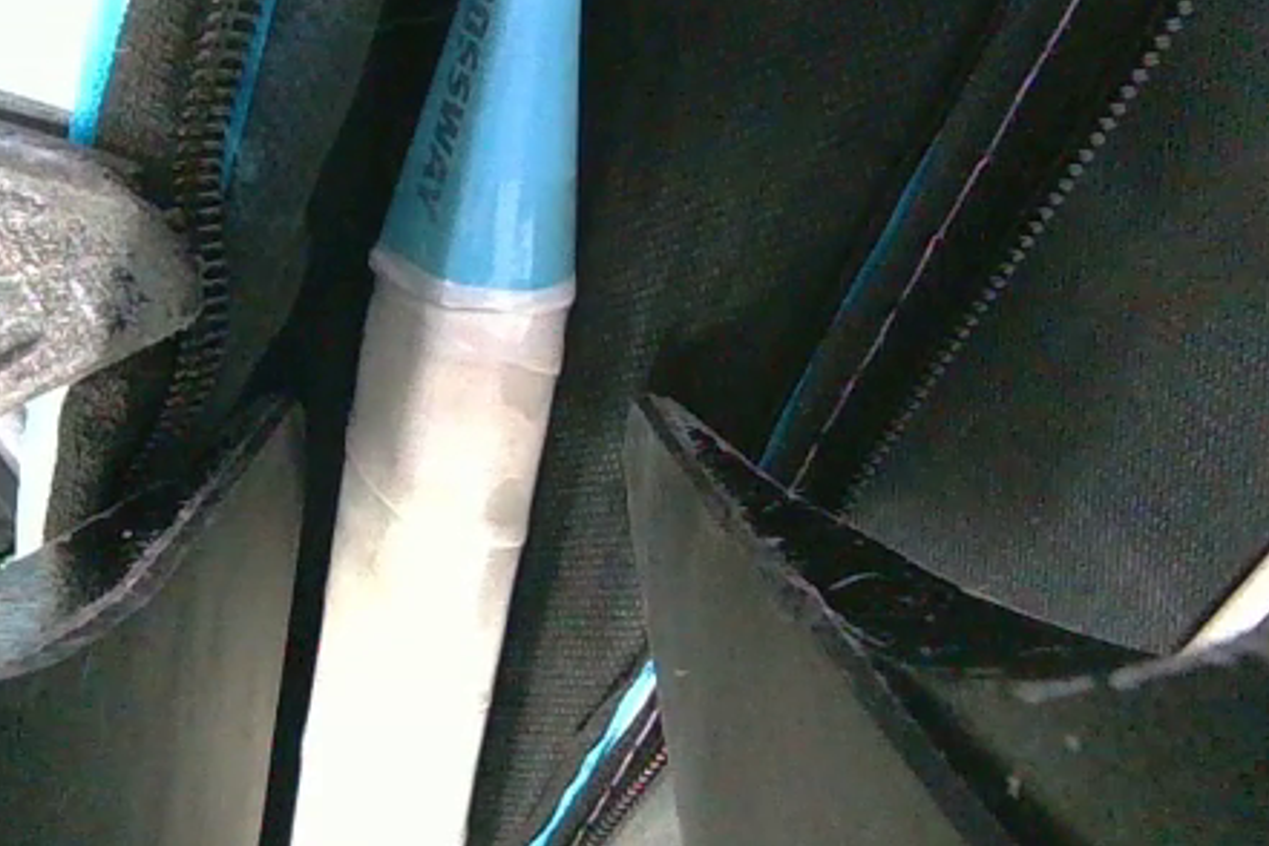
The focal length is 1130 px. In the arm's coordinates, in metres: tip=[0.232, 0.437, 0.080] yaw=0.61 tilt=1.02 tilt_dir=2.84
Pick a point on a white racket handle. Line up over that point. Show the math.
White racket handle: pixel (456, 548)
Going straight down, the gripper lands at: (464, 422)
Gap right in the picture ≈ 0.012 m
Gap up in the picture ≈ -0.011 m
Picture right, in the arm's axes = (cos(yaw), sin(yaw)) = (cos(0.61), sin(0.61)) = (0.820, 0.573)
Picture up, in the arm's axes = (-sin(yaw), cos(yaw)) = (-0.573, 0.820)
Move = gap right · picture right + gap up · picture up = 0.012 · (0.820, 0.573) + (-0.011) · (-0.573, 0.820) = (0.016, -0.002) m
Goal = tip + move = (0.232, 0.437) + (0.016, -0.002) = (0.248, 0.435) m
Length of the move = √(0.016² + (-0.002)²) = 0.016 m
Lined up before the move (within 0.02 m)? 0.016 < 0.02, so yes
